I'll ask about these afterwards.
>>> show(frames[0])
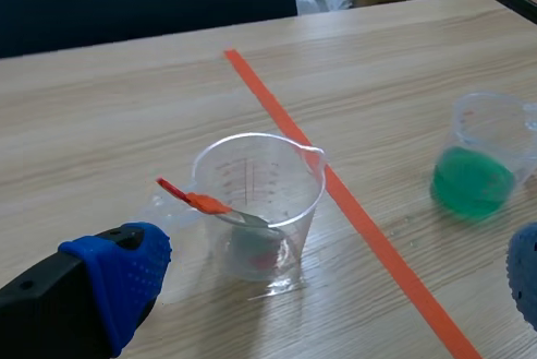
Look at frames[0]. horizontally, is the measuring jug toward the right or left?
Right.
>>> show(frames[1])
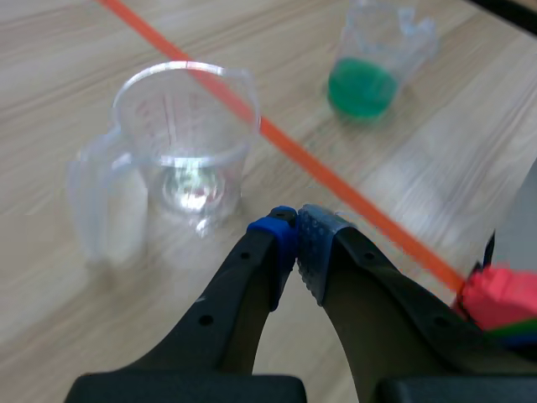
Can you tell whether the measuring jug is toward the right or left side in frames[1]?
Left.
